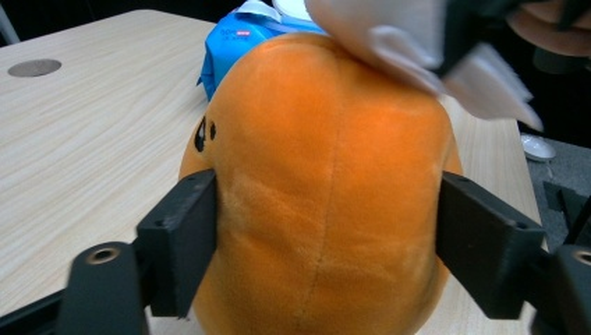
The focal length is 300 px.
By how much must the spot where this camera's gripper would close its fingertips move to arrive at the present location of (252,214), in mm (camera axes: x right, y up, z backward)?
(-20, -4, 37)

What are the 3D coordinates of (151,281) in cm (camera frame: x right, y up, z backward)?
(-3.0, -2.4, -6.3)

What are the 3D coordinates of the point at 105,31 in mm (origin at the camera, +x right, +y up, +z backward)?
(-280, 200, -441)

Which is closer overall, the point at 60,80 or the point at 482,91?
the point at 482,91

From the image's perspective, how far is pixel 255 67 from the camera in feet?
0.257

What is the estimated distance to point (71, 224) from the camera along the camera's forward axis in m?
0.192

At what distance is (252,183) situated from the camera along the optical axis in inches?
3.01

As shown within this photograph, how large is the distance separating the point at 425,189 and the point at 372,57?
0.120 feet

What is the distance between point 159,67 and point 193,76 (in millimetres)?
47

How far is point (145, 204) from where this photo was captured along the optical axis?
208 millimetres

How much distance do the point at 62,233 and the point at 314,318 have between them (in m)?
0.186

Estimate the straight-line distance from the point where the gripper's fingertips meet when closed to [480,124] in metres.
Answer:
0.282

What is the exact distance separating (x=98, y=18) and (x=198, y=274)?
156.4 cm

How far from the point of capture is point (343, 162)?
2.81 inches

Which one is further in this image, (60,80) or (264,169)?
(60,80)

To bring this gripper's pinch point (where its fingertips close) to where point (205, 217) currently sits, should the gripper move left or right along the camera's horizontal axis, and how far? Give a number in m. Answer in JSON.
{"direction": "left", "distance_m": 0.033}

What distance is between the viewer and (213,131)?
8.7 centimetres

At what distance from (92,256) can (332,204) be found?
5.2 cm

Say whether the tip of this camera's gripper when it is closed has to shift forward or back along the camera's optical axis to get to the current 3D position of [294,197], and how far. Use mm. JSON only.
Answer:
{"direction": "back", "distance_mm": 40}

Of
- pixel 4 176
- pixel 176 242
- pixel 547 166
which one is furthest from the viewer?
pixel 547 166

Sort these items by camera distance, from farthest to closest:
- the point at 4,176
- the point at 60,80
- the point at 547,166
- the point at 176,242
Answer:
the point at 547,166, the point at 60,80, the point at 4,176, the point at 176,242

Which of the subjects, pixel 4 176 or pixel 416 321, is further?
pixel 4 176

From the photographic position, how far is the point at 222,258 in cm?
8.4

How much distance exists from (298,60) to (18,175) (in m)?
0.251

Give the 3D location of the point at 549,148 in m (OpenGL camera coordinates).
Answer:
(1.164, 0.088, -1.373)

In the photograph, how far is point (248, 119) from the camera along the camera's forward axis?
7.6 cm

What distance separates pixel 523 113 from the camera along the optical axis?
0.352 ft
